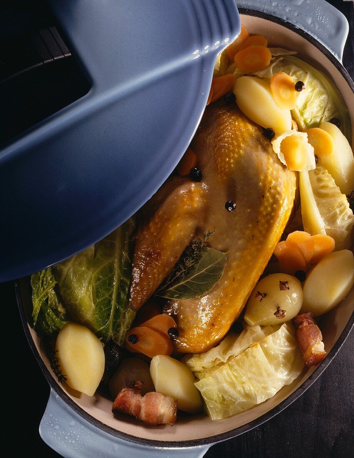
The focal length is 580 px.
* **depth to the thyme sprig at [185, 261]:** 45.3 centimeters
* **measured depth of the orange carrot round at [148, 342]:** 46.2 centimeters
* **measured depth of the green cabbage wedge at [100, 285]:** 46.2 centimeters
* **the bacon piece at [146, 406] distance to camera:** 44.9 centimeters
